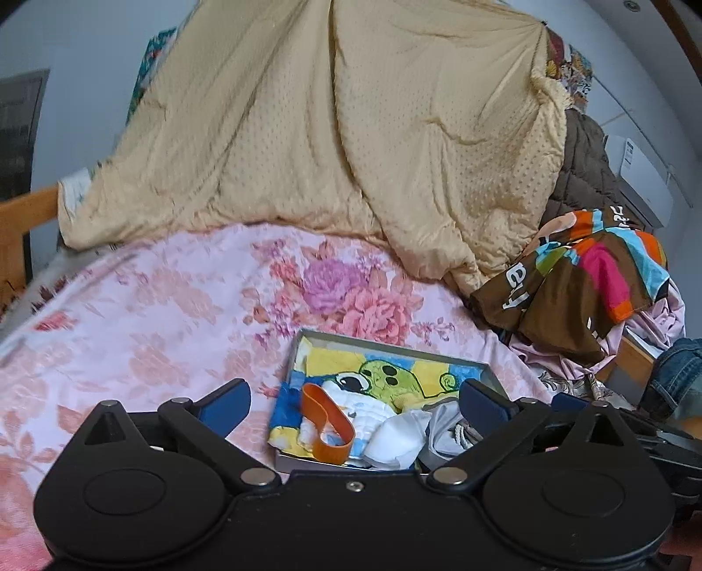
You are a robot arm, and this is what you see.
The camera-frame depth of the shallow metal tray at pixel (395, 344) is 60 cm.
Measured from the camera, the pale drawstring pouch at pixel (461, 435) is 38 cm away.
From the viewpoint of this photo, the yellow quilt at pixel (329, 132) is 76 cm away.
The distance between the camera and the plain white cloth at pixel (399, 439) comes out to 36 cm.
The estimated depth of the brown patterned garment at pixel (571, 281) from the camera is 58 cm.
